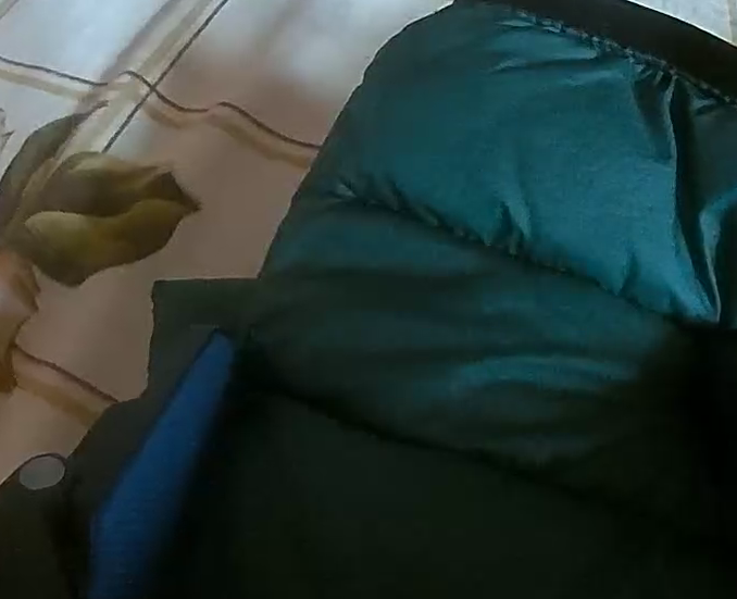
Has the point at (x=556, y=328) got more than 5 cm of space between it and the camera? Format: JSON
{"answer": true}
Which object has the greater depth, the point at (x=291, y=33) or the point at (x=611, y=482)? Format: JSON
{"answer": "point at (x=291, y=33)"}
Which of the point at (x=186, y=267) and the point at (x=261, y=563) is the camera farther from? Format: JSON
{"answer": "point at (x=186, y=267)"}
